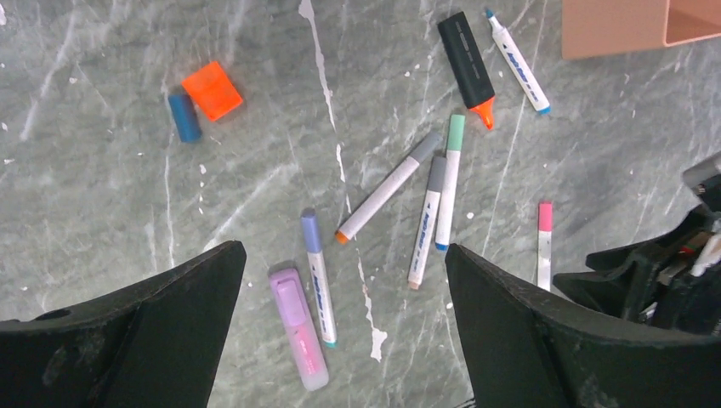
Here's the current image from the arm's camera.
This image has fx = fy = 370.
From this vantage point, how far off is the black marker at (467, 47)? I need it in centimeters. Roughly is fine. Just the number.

29

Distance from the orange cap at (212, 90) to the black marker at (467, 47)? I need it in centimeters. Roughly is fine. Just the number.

20

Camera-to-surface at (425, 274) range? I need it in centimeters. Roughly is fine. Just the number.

35

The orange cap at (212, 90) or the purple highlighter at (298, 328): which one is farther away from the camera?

purple highlighter

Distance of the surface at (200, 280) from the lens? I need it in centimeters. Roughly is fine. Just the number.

11

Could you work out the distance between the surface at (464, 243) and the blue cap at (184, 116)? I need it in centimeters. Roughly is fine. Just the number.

27

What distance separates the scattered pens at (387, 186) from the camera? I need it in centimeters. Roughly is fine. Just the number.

30

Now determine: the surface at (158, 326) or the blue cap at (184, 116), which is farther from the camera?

blue cap at (184, 116)

